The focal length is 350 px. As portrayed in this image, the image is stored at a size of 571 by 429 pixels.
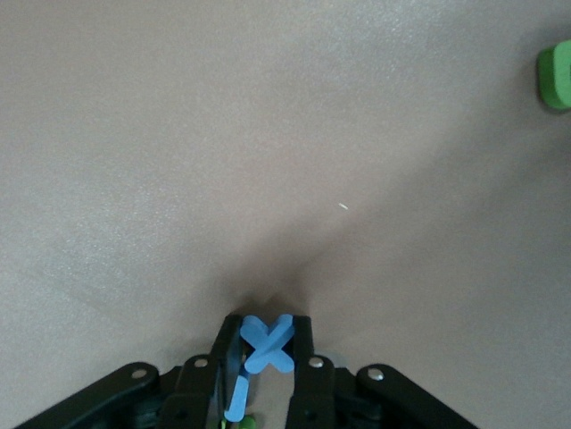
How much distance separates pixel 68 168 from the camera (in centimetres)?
14.4

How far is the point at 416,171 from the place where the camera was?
0.14 m

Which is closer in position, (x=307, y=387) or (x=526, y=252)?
(x=307, y=387)

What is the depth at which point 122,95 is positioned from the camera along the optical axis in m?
0.14

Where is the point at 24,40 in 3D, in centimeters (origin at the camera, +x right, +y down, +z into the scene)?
(-10.4, -7.0, 13.6)

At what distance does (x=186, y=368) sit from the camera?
11.5 cm

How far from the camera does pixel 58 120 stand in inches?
5.55

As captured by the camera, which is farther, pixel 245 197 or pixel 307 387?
pixel 245 197

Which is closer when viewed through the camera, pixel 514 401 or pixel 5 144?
pixel 5 144

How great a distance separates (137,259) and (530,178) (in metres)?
0.17

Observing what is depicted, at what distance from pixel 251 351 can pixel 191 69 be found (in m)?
0.12

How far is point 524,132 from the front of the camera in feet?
0.46

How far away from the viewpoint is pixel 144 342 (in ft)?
0.52

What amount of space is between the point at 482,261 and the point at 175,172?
13.8 cm

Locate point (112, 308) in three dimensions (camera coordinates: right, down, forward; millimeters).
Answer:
(-80, 41, 156)

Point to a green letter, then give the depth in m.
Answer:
[555,77], 0.131 m

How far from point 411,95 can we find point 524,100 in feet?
0.15

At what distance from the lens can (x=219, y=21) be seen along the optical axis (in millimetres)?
134
